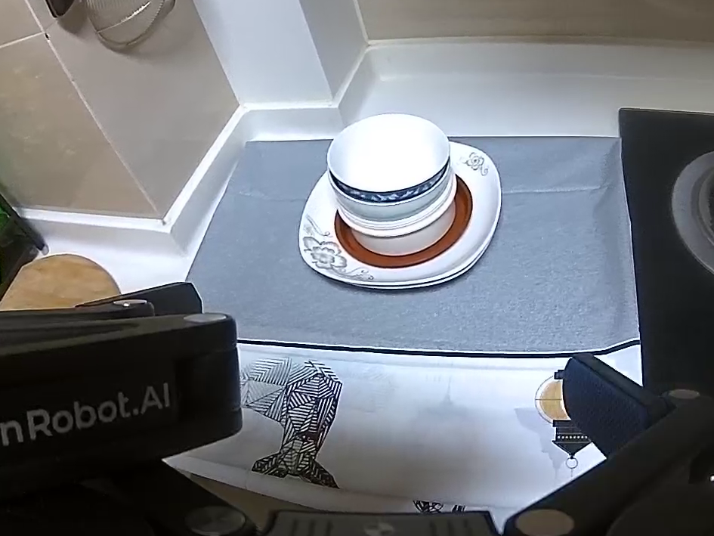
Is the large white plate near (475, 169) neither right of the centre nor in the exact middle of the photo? No.
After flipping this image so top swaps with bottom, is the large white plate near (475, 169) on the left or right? Right.
